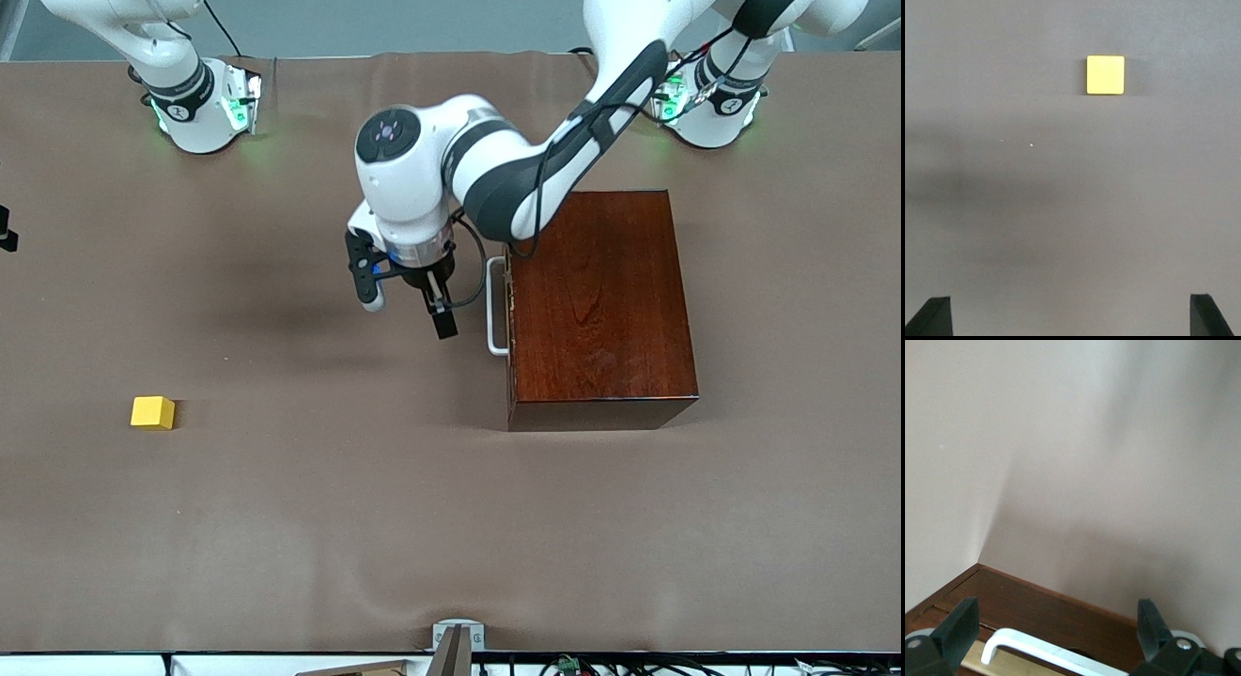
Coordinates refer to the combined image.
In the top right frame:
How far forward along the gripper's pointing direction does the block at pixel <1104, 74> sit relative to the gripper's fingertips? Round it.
40 centimeters
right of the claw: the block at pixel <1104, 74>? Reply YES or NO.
YES
